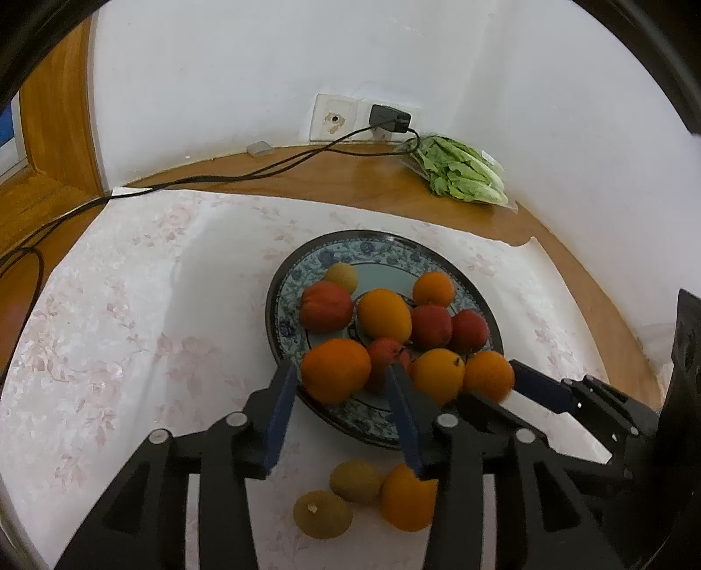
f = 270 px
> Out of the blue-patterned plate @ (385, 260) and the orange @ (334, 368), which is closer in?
The orange
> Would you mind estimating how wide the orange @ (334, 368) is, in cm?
3.5 centimeters
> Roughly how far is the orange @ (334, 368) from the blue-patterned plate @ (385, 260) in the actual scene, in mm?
134 millimeters
